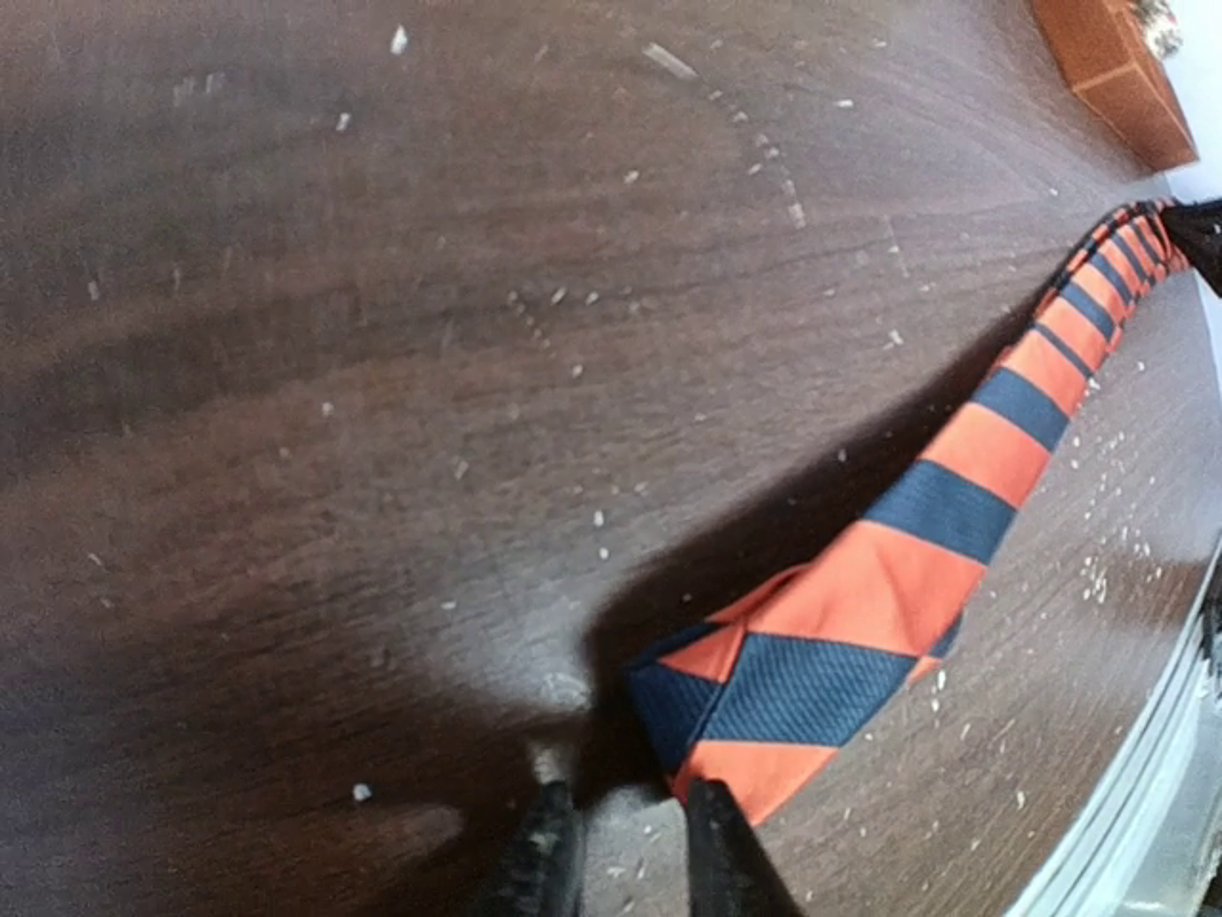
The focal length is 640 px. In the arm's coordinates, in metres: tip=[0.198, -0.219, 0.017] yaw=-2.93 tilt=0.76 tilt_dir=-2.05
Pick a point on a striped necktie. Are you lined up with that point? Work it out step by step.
Striped necktie: at (753, 696)
Where the gripper would land if lowered vertically: (605, 786)
Offset right in the image: about 0.021 m
Offset up in the image: about 0.016 m
Image right, in the arm's axes = (cos(yaw), sin(yaw)) = (cos(-2.93), sin(-2.93)) = (-0.978, -0.210)
Image up, in the arm's axes = (-sin(yaw), cos(yaw)) = (0.210, -0.978)
Move = offset right * image right + offset up * image up = 0.021 * (-0.978, -0.210) + 0.016 * (0.210, -0.978) = (-0.017, -0.020) m
Goal = tip + move = (0.198, -0.219) + (-0.017, -0.020) = (0.181, -0.239) m
Distance to move = sqrt((-0.017)^2 + (-0.020)^2) = 0.026 m
Lined up (within 0.02 m)? 0.026 >= 0.02, so no
